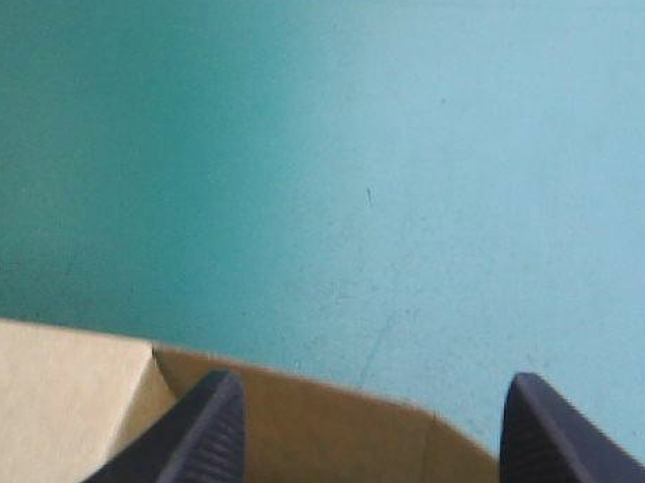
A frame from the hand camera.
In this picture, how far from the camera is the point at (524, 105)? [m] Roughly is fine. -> 0.49 m
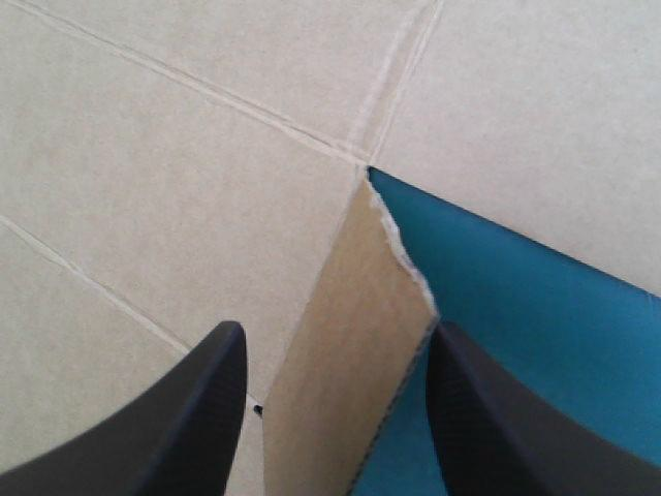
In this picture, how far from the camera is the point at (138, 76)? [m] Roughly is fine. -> 0.21 m
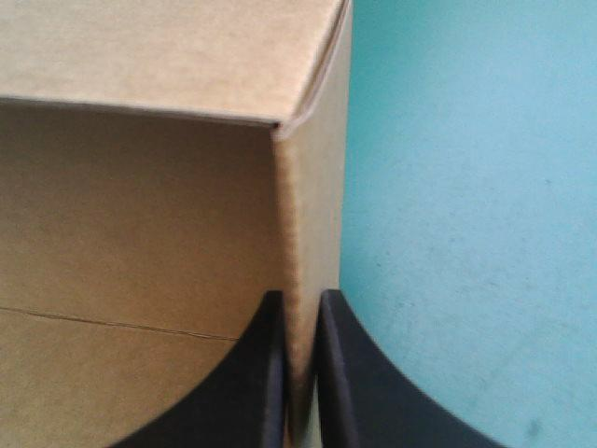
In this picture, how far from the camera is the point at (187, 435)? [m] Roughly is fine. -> 0.06 m
